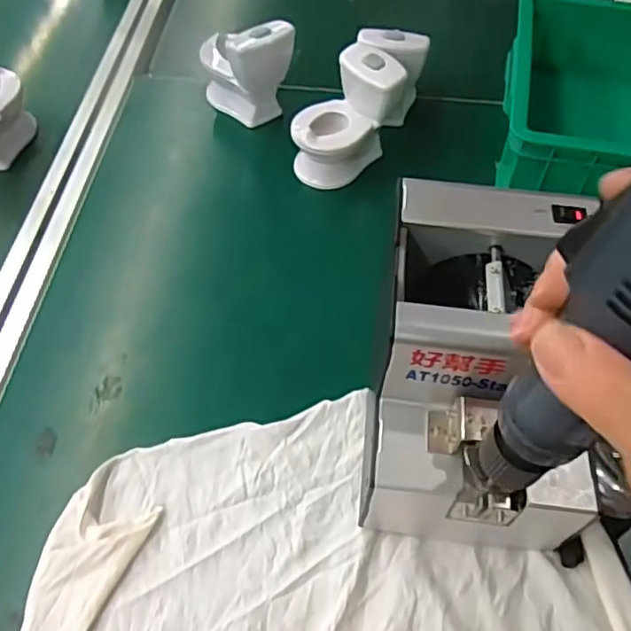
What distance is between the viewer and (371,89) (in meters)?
0.55

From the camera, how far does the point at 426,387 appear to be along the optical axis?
0.37 m

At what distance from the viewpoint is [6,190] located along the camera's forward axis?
60.7cm

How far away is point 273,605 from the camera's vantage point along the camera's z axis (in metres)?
0.37

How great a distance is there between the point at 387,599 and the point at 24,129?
21.00 inches

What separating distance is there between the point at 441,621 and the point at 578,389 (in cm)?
23.7

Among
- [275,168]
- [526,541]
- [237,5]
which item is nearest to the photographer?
[526,541]

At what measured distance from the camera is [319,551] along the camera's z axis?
15.39 inches

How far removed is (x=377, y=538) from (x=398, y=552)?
0.01 meters

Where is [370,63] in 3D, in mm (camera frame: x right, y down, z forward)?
(49, -222, 544)

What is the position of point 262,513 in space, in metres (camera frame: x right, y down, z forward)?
(-0.035, 0.130, 0.406)

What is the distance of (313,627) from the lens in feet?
1.20

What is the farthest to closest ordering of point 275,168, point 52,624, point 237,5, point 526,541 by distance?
point 237,5
point 275,168
point 526,541
point 52,624

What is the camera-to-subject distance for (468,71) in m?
0.69

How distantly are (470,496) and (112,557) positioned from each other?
21.8 cm

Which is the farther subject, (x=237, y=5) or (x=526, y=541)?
(x=237, y=5)

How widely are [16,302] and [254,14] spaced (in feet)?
4.24

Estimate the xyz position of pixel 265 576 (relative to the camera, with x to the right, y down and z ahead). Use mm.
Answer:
(-31, 162, 384)

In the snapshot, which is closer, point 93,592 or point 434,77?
point 93,592

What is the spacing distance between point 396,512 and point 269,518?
0.08 metres

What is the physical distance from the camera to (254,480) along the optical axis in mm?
417

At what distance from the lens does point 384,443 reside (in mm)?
354
